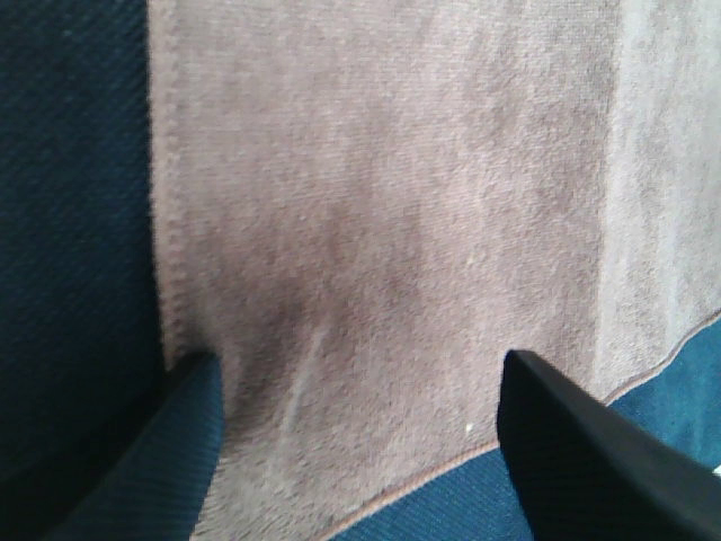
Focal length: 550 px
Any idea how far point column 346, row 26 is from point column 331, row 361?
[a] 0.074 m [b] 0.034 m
a
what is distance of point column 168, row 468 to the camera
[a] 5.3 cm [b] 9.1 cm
b
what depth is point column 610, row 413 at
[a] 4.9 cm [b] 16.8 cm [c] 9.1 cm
c
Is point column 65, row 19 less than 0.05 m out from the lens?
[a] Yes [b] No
b
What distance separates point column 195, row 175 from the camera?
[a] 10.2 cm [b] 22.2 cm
a
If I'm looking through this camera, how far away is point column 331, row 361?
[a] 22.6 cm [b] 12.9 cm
b
